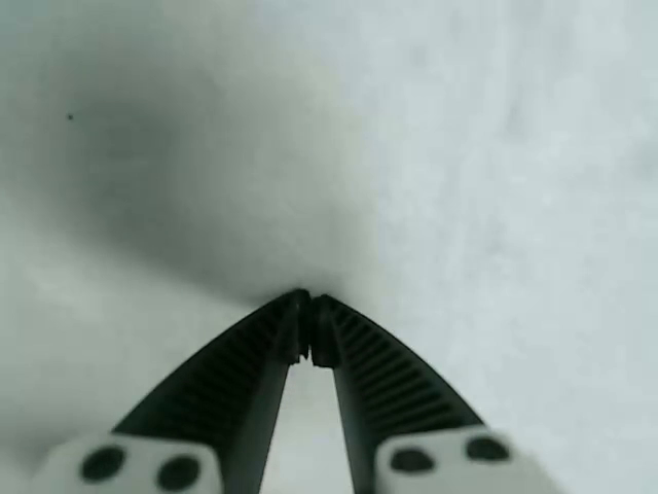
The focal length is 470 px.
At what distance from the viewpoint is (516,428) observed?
0.599 feet

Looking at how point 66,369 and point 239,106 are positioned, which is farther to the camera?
point 66,369

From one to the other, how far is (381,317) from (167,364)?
74mm

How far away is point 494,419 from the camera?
7.11 inches

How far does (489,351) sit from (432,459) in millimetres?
96

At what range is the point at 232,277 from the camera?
13.9cm

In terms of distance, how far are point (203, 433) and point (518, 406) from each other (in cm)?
13.6

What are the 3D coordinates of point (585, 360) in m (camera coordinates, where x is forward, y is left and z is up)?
(0.162, -0.090, -0.041)

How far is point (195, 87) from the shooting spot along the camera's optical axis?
10.7 cm

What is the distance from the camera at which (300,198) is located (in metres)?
0.13

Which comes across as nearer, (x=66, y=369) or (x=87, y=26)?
(x=87, y=26)

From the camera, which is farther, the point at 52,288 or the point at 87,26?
the point at 52,288

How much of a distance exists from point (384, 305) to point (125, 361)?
0.09 meters

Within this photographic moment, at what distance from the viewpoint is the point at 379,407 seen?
9.0 centimetres

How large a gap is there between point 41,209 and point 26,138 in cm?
2.0

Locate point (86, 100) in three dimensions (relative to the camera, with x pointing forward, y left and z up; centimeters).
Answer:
(10.6, 5.4, 3.2)

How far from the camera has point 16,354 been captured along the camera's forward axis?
6.20 inches

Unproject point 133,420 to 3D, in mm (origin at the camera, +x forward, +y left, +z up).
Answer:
(84, 34, -32)

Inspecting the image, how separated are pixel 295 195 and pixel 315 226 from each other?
0.038 ft

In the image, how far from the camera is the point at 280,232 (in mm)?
132

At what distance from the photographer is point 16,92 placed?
0.345 feet
